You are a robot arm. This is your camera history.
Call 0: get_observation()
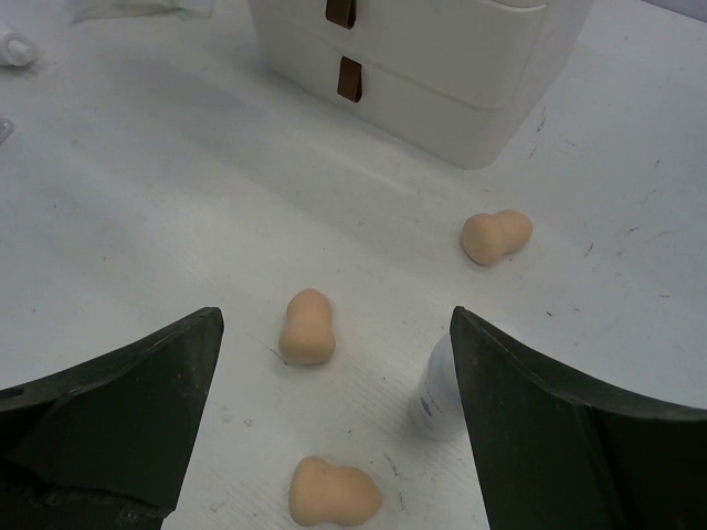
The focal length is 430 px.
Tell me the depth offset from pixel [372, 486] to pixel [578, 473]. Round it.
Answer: -20 cm
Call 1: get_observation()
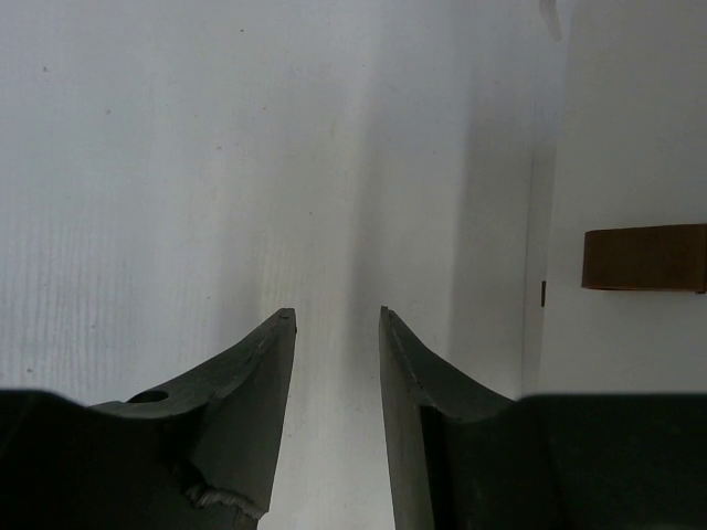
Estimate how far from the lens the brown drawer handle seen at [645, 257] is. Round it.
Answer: 13 cm
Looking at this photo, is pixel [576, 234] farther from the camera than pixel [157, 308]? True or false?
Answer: False
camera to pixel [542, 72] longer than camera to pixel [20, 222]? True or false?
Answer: True
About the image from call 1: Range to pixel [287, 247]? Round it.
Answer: 29 cm
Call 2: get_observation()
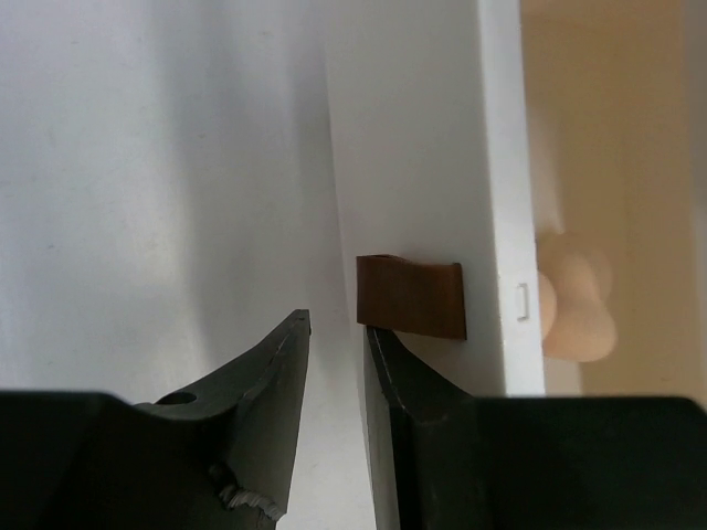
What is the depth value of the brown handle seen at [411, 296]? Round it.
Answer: 12 cm
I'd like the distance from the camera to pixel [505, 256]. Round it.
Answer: 10 cm
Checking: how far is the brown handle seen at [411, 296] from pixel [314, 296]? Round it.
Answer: 21 cm
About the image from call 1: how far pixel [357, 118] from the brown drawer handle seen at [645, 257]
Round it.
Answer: 23 cm
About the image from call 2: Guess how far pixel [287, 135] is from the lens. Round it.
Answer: 31 cm
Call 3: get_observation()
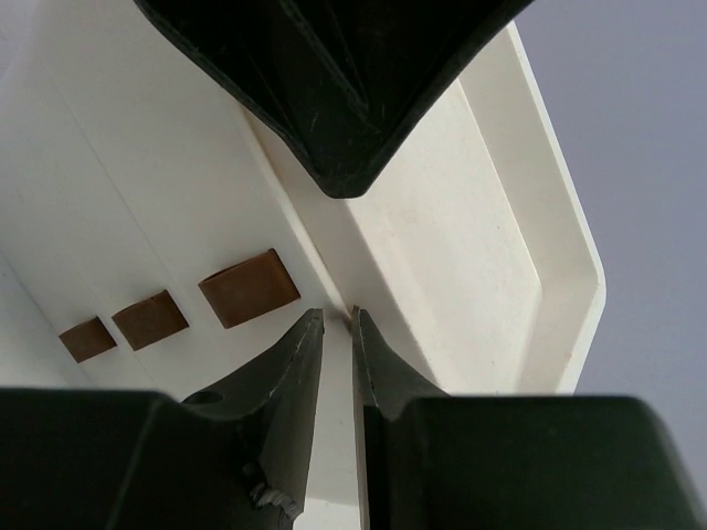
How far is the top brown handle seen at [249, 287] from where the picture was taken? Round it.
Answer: 16 cm
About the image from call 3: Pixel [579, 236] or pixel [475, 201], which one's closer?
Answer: Pixel [475, 201]
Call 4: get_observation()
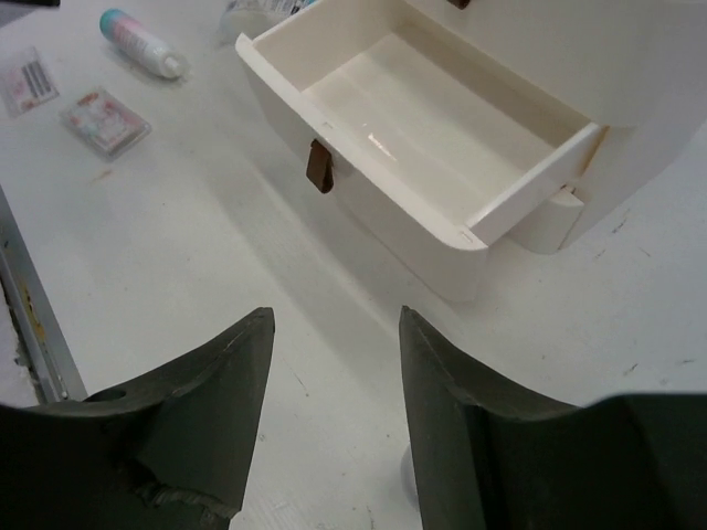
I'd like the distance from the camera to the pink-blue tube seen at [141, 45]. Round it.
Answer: 54 cm
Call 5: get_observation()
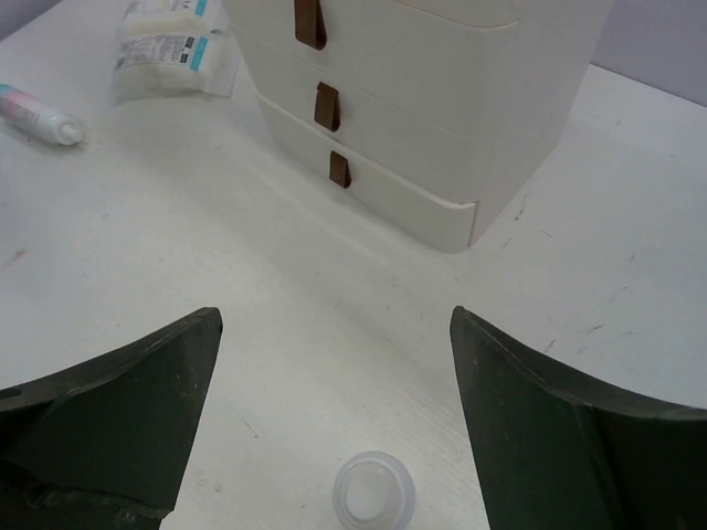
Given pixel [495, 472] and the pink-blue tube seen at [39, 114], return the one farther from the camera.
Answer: The pink-blue tube seen at [39, 114]
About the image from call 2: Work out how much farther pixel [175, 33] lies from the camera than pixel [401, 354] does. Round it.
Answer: 17 cm
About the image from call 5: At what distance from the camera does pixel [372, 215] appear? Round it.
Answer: 44 cm
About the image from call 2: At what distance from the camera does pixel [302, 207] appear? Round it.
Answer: 32 cm
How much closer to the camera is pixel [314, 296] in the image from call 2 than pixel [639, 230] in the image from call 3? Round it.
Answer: 6 cm
